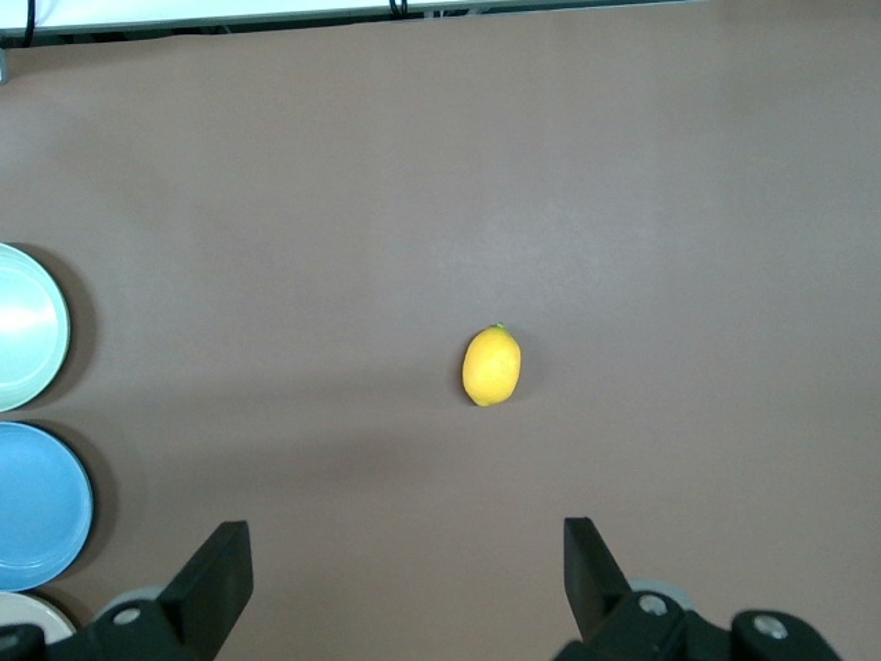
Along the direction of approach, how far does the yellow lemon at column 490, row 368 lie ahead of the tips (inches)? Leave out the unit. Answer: 15.9
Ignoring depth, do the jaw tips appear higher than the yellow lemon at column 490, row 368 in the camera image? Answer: no
